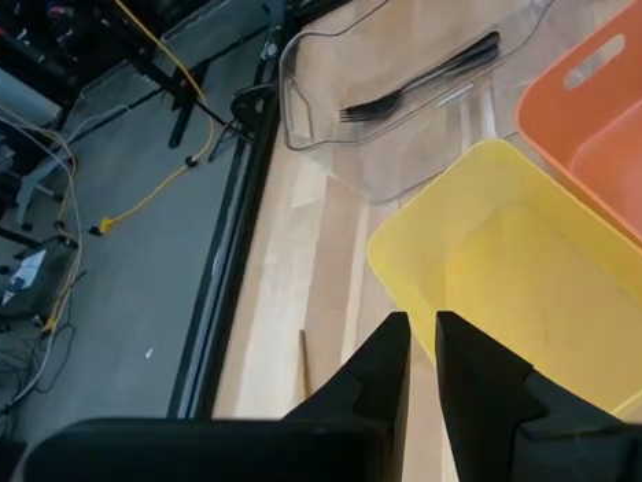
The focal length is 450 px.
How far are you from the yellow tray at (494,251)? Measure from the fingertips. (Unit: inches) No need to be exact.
10

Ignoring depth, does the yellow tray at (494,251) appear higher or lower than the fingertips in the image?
Higher.

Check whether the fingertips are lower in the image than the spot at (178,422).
No.

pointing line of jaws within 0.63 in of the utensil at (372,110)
No.

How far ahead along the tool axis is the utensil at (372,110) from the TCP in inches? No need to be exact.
16

